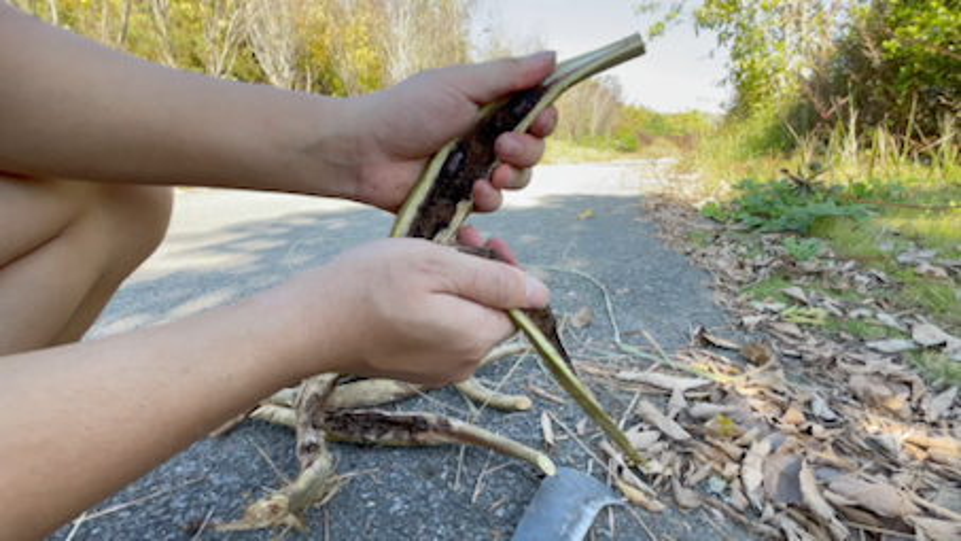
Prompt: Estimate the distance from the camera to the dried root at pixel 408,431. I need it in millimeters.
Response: The depth of the dried root at pixel 408,431 is 438 mm.

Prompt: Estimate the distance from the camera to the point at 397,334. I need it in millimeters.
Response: The depth of the point at 397,334 is 332 mm.

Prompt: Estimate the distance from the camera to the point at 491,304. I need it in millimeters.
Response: The depth of the point at 491,304 is 356 mm.

